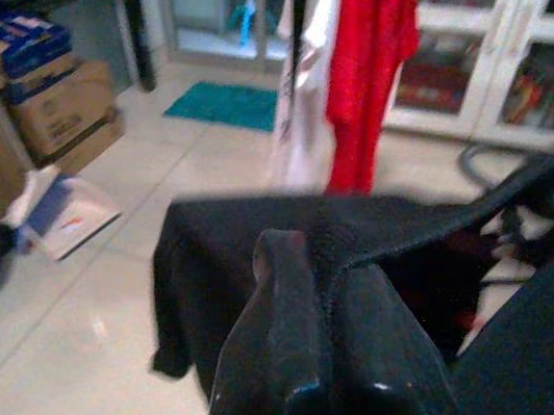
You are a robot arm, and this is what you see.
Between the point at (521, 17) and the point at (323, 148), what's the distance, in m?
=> Somewhere around 0.906 metres.
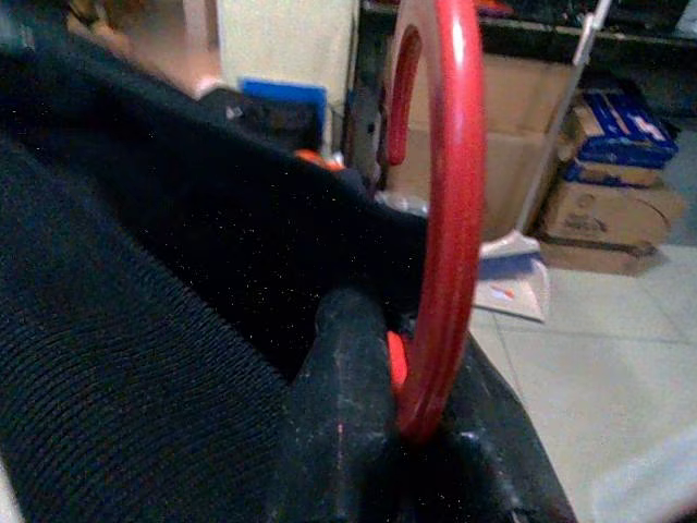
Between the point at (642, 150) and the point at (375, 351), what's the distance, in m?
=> Somewhere around 1.200 metres.
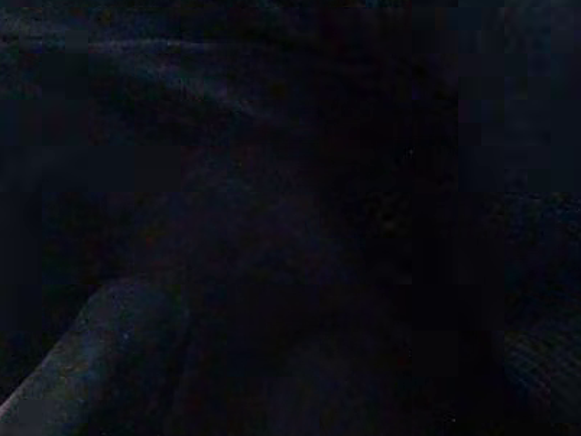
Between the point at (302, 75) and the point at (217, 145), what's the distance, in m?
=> Somewhere around 0.019 metres.
